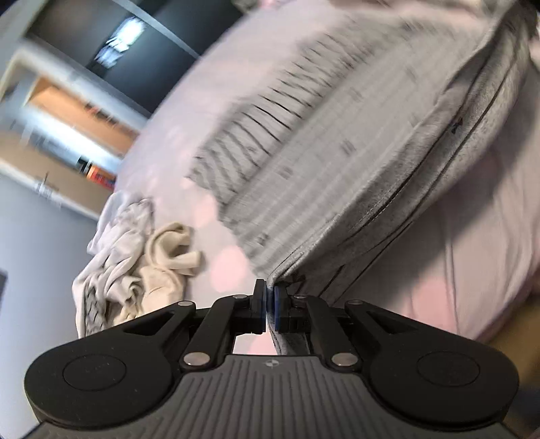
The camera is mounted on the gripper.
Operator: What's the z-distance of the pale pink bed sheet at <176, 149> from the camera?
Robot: 724 mm
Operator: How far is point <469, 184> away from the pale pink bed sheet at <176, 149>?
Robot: 759 mm
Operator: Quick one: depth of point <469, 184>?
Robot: 169 mm
